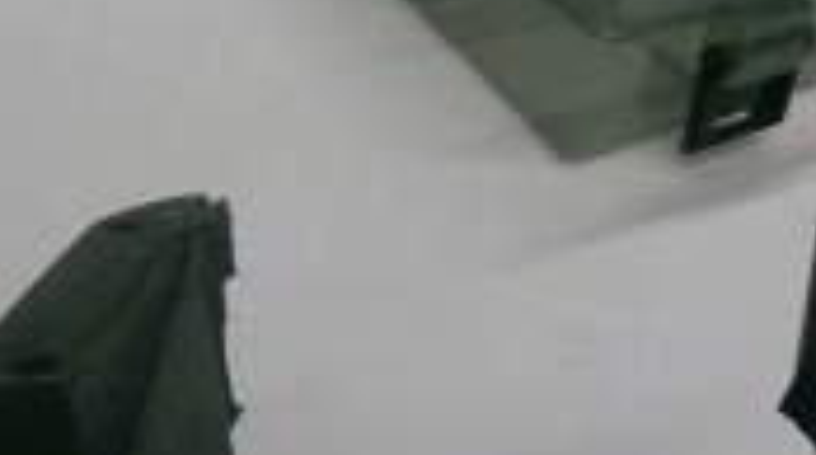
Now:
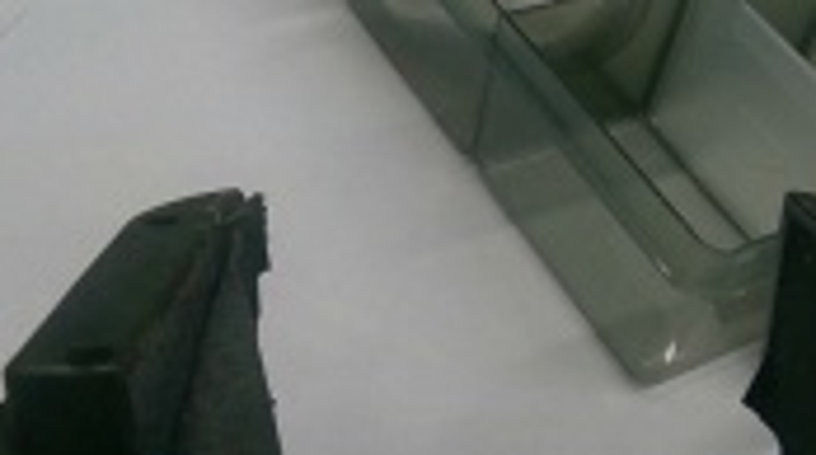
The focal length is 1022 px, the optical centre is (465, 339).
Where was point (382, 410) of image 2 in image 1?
[339, 181]
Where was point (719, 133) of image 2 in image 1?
out of view
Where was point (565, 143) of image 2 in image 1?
out of view
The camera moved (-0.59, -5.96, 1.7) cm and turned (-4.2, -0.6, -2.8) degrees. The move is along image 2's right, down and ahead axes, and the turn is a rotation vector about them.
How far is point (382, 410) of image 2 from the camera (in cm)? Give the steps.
Match in image 1: (339, 181)
Lens distortion: small
With the camera's turn undone = (339, 181) rotated by (4.2, 0.6, 2.8) degrees = (358, 98)
Disparity in y = 98 − 410 = -312 px
Pixels from centre = 98 − 339 = -241 px
Depth = (focal length × move down − pixels from centre × move ahead) / disparity = (1022 × (-5.96) − (-241) × 1.7) / (-312) = (-6091.12 − (-409.7)) / (-312) = -5681.42 / (-312) = 18.2 cm
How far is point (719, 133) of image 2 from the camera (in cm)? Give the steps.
Match in image 1: out of view, so can't triangulate
Depth ≈ 21.6 cm
